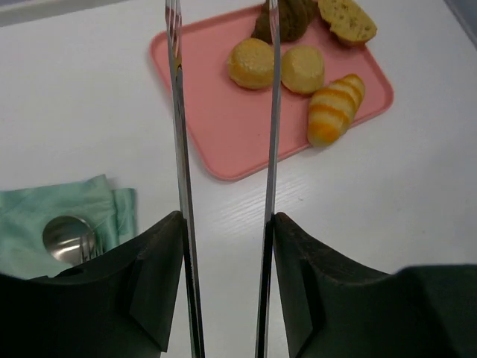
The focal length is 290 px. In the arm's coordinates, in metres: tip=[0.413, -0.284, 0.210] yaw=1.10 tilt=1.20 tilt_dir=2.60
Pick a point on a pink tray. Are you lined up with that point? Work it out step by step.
Pink tray: at (227, 115)
Going straight down, the gripper lands at: (206, 247)
Error right in the image ≈ 0.023 m
Error up in the image ≈ 0.165 m
Image right, in the arm's axes = (cos(yaw), sin(yaw)) = (cos(1.10), sin(1.10)) = (0.454, 0.891)
Image up, in the arm's axes = (-sin(yaw), cos(yaw)) = (-0.891, 0.454)
Move = error right · image right + error up · image up = 0.023 · (0.454, 0.891) + 0.165 · (-0.891, 0.454) = (-0.137, 0.095) m
Target = tip + move = (0.413, -0.284) + (-0.137, 0.095) = (0.276, -0.189) m
Distance to move = √((-0.137)² + 0.095²) = 0.167 m
Lined up (within 0.02 m)? 0.167 ≥ 0.02, so no
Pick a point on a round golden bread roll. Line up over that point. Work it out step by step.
Round golden bread roll: at (250, 61)
Going straight down, the gripper lands at: (206, 247)
Error right in the image ≈ 0.046 m
Error up in the image ≈ 0.221 m
Image right, in the arm's axes = (cos(yaw), sin(yaw)) = (cos(1.10), sin(1.10)) = (0.454, 0.891)
Image up, in the arm's axes = (-sin(yaw), cos(yaw)) = (-0.891, 0.454)
Move = error right · image right + error up · image up = 0.046 · (0.454, 0.891) + 0.221 · (-0.891, 0.454) = (-0.176, 0.141) m
Target = tip + move = (0.413, -0.284) + (-0.176, 0.141) = (0.237, -0.143) m
Distance to move = √((-0.176)² + 0.141²) = 0.226 m
Lined up to begin with (within 0.02 m)? 0.226 ≥ 0.02, so no
